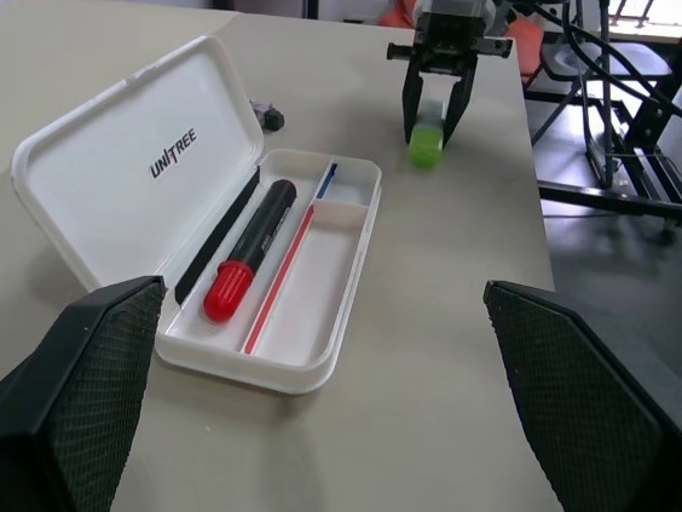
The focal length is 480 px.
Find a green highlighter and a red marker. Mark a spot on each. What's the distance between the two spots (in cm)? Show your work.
Green highlighter: at (425, 147), depth ≈ 34.3 cm
Red marker: at (237, 271), depth ≈ 23.9 cm
Offset in the image plane ≈ 15.1 cm
Depth offset = 34.3 − 23.9 = 10.4 cm
Distance = √(offset in the image plane² + depth offset²) = √(15.1² + 10.4²) = 18.3 cm
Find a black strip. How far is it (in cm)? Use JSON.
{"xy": [224, 226], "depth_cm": 26.8}
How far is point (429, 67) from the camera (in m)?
0.351
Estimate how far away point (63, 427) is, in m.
0.060
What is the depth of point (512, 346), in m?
0.093
